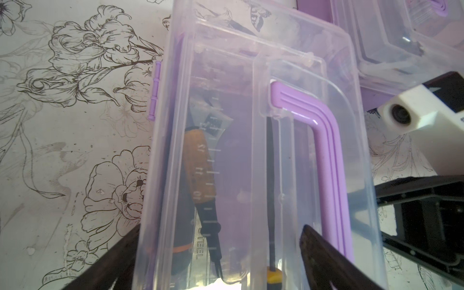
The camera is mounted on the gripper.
<question>Give the distance from the end effector fingertips to the lilac handle at pixel <326, 155>. Answer in a sentence.</question>
<answer>The gap is 7.8 cm.</answer>
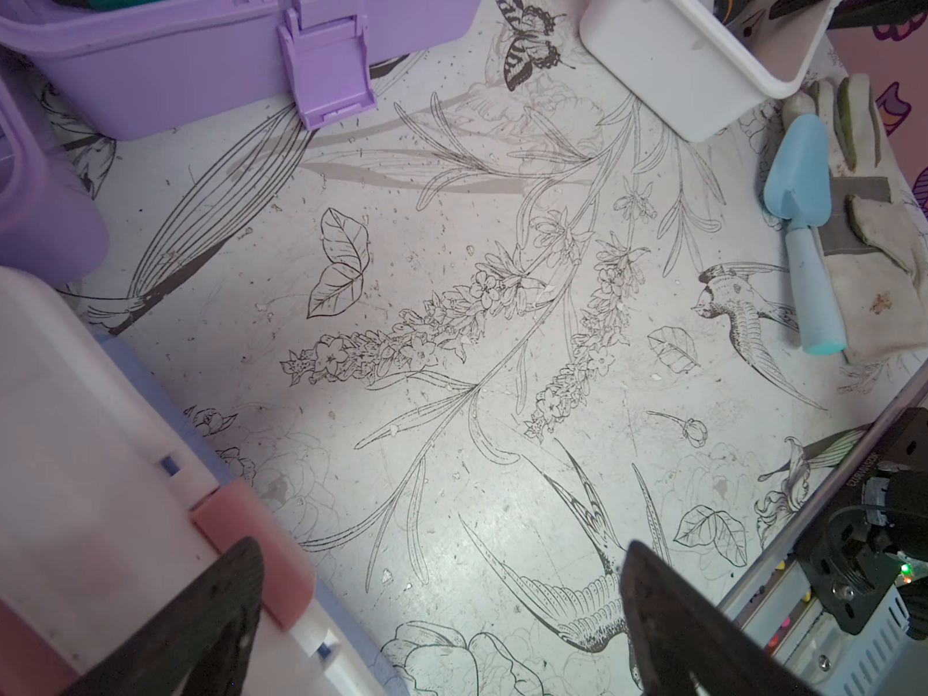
<question>Give the distance from the end effector fingertips to the open white plastic toolbox at pixel <683, 65>. Answer in a sentence.</question>
<answer>The gap is 35.5 cm.</answer>
